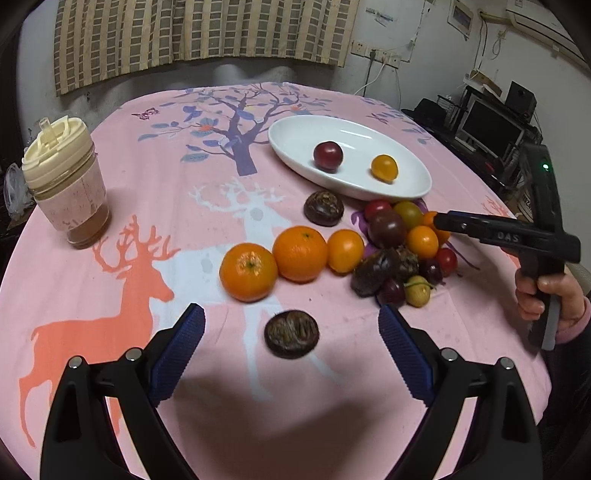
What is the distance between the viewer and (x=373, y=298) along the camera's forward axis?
19.0cm

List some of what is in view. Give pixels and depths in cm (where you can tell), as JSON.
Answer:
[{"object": "white oval plate", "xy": [294, 124], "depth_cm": 36.6}, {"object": "small yellow-orange fruit", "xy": [384, 169], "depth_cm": 30.2}, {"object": "dark wrinkled fruit", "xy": [292, 334], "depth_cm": 14.3}, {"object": "lidded cup", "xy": [64, 185]}, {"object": "dark red plum", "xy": [328, 156], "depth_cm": 28.0}]

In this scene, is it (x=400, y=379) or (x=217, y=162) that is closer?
(x=400, y=379)

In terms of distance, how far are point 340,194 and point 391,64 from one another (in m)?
1.329

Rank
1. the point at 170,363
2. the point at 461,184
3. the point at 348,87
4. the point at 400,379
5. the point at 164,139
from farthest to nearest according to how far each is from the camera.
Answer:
the point at 348,87 → the point at 461,184 → the point at 164,139 → the point at 400,379 → the point at 170,363

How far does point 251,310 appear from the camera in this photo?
0.166 metres

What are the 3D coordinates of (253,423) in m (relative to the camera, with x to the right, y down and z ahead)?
(-0.026, 0.115, 0.111)

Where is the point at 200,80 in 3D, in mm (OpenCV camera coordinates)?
(-441, -755, 837)

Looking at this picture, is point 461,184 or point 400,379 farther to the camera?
point 461,184

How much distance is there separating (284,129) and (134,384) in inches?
14.64

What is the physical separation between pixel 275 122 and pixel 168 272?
27.4 cm

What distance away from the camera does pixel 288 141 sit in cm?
33.9

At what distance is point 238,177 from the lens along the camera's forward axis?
10.81 inches

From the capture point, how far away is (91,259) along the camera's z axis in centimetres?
16.3

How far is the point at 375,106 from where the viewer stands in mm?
667

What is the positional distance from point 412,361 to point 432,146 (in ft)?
1.930

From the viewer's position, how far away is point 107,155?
27.1 centimetres

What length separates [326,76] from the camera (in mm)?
1005
